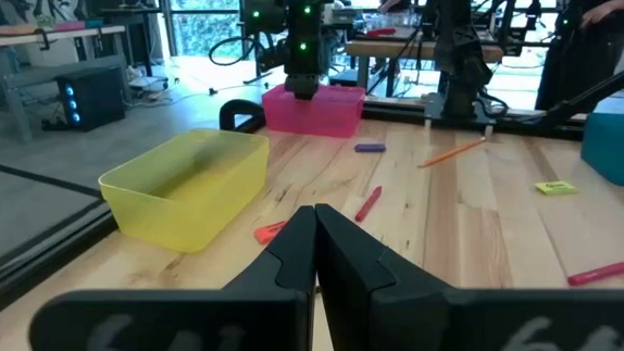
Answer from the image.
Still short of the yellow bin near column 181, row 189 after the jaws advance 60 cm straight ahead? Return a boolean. false
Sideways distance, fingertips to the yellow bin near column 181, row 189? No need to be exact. left 14 cm
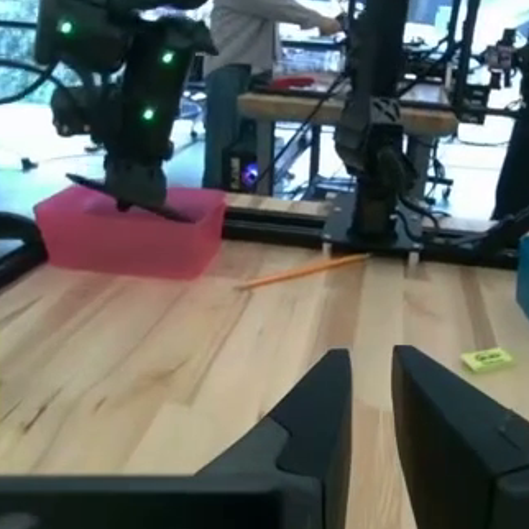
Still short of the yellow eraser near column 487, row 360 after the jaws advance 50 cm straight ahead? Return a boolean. false
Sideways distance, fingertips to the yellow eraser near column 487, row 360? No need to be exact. right 13 cm
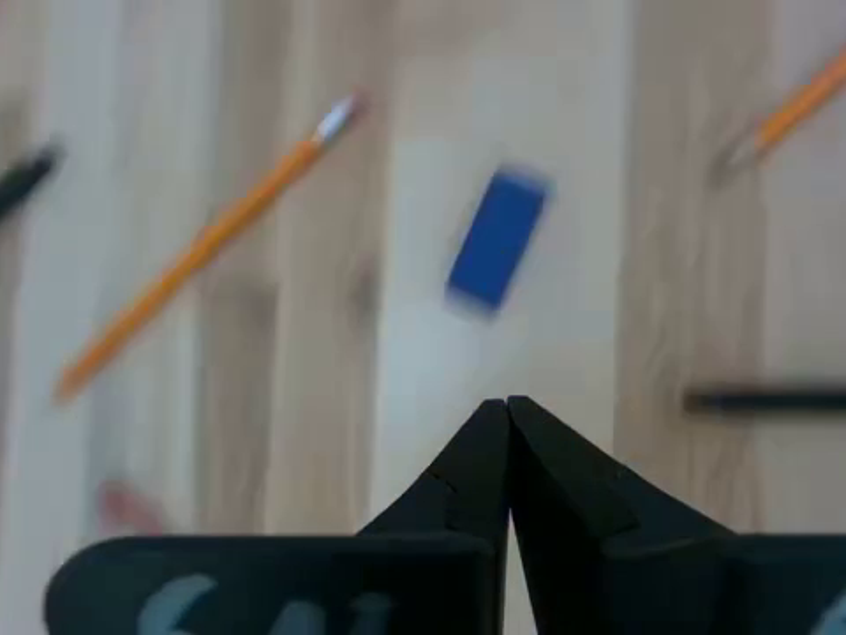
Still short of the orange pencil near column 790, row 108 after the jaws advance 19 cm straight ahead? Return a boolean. false
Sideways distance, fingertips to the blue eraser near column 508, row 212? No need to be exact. right 1 cm
